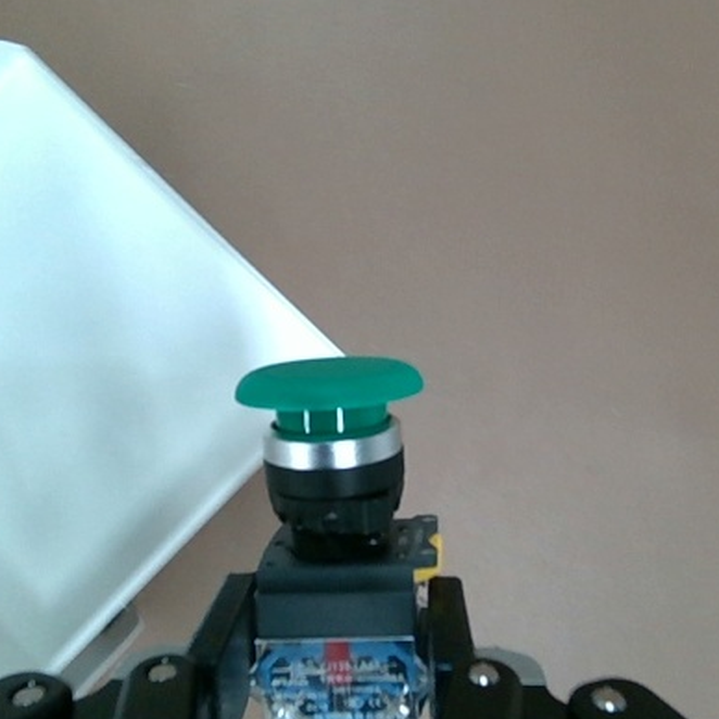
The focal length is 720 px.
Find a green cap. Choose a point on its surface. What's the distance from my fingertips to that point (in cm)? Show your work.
Where the fingertips would meet: pixel (346, 619), depth ≈ 16.4 cm
Green cap: pixel (325, 401), depth ≈ 13.7 cm
Ahead = object depth − fingertip depth = 13.7 − 16.4 = -2.7 cm
Right of the fingertips ≈ -0.2 cm
Down from the fingertips ≈ -5.2 cm
Straight-line distance = √(ahead² + right² + down²) = √((-2.7)² + (-0.2)² + (-5.2)²) = 5.9 cm
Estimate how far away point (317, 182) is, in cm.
46.7
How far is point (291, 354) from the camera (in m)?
0.385
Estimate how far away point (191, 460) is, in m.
0.376
